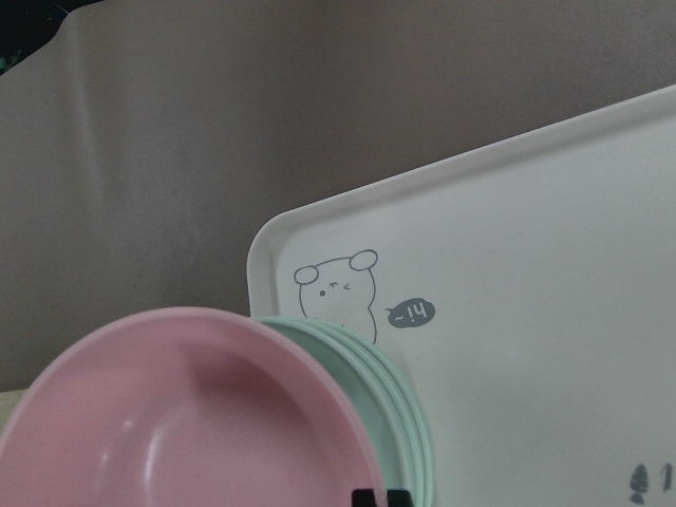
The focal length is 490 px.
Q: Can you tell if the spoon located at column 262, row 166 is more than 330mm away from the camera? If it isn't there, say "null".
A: null
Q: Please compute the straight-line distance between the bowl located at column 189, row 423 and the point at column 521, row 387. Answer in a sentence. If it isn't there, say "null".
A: A straight line from the bowl located at column 189, row 423 to the point at column 521, row 387 would be 161mm long.
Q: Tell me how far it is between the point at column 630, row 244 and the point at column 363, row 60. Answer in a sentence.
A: A straight line from the point at column 630, row 244 to the point at column 363, row 60 would be 199mm long.
